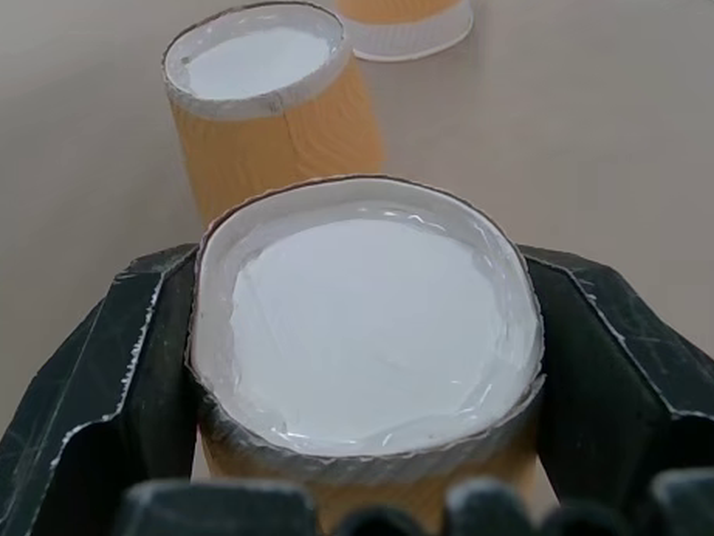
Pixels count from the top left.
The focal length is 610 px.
The spot at pixel column 236, row 217 lies at roughly 3.9 in from the camera.
The depth of the spot at pixel column 538, row 99 exceeds that of the spot at pixel column 163, row 380 by 8.3 in.
Measured from the camera, the spot at pixel column 233, row 406 is 3.0 in away.
Looking at the spot at pixel column 265, row 231 and the spot at pixel column 39, row 432, the camera sits closer to the spot at pixel column 39, row 432.
The straight-line distance between the spot at pixel column 236, row 217 and the spot at pixel column 370, row 358 is 1.3 in.
